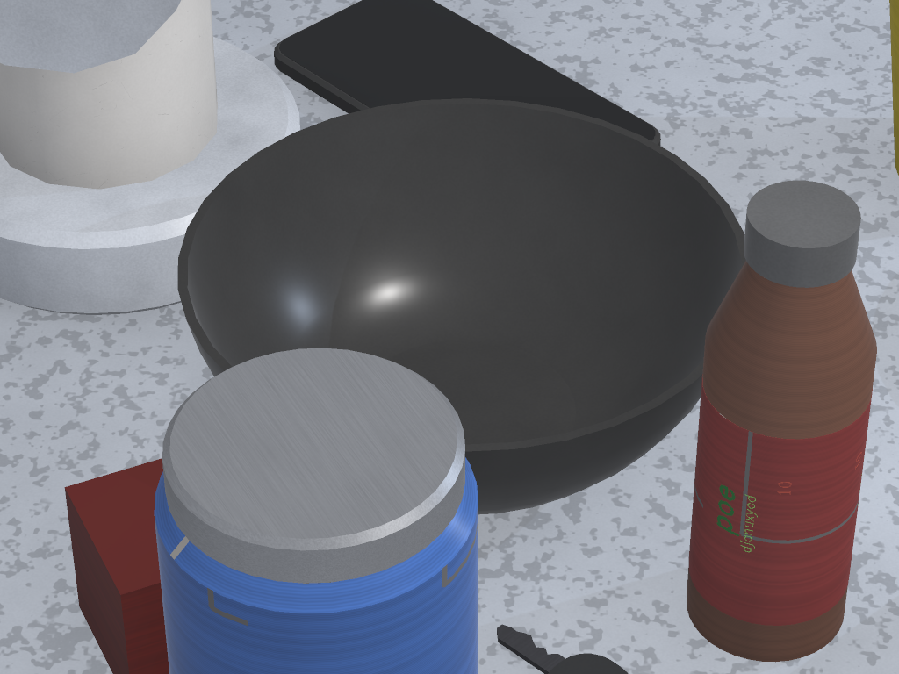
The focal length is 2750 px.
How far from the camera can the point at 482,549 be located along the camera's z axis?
83.5 centimetres

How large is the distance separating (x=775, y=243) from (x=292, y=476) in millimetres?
142

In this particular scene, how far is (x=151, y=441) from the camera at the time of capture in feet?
2.87

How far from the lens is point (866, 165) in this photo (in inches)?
38.91

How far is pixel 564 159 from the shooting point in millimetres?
906

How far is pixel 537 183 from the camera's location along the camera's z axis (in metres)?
0.91

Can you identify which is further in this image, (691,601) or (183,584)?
(691,601)

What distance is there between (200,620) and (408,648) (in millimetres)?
52

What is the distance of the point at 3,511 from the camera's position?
848 mm

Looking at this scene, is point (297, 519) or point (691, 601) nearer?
point (297, 519)

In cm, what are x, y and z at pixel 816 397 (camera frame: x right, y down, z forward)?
(9.8, 1.6, 73.4)

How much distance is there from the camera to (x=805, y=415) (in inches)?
29.05

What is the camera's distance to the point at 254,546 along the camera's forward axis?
2.170 feet

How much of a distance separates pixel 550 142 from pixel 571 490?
0.15 m

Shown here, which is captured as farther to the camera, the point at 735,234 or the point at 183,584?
the point at 735,234

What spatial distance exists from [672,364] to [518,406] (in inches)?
2.05

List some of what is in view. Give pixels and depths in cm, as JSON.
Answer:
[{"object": "bowl", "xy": [478, 276], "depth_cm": 91.6}, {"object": "jar", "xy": [318, 522], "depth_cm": 66.4}]

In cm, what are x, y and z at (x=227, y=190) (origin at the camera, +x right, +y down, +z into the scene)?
(-7.0, -4.6, 87.1)
